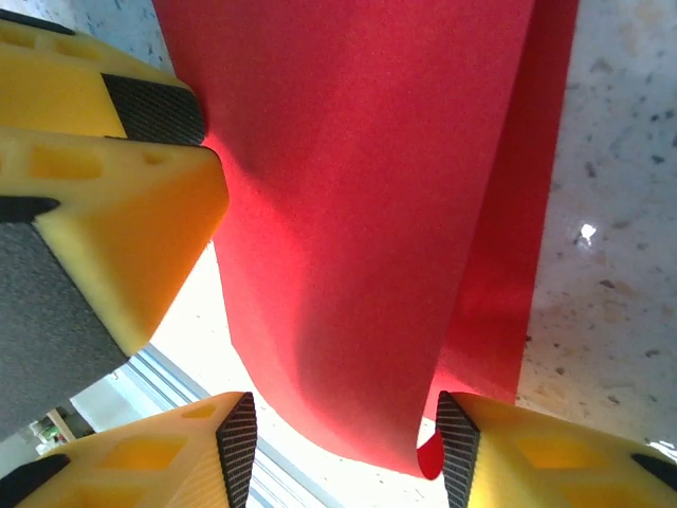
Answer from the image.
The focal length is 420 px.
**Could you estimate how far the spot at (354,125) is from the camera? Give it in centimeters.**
Roughly 8.1 centimeters.

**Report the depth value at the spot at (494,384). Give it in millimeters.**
Roughly 92 millimeters.

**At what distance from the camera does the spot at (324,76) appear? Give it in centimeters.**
Roughly 8.0 centimeters.

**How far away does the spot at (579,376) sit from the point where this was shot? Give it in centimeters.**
Roughly 7.9 centimeters.

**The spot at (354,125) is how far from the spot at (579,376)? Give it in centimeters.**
Roughly 6.5 centimeters.

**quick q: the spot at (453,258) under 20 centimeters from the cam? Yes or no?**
Yes.

